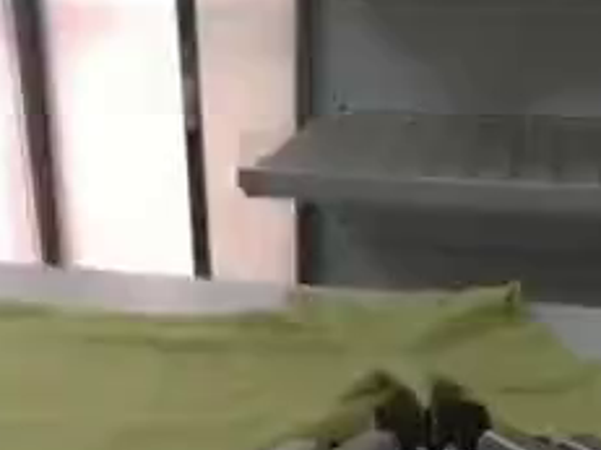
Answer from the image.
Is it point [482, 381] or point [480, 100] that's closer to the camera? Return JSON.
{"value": "point [482, 381]"}
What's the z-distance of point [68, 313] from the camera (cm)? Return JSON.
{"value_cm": 55.9}
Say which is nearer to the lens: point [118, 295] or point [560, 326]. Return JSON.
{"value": "point [560, 326]"}
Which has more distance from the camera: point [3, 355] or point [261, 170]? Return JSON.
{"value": "point [261, 170]"}
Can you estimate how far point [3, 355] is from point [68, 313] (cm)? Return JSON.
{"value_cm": 5.9}
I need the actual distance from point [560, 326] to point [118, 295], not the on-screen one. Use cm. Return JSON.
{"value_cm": 29.1}
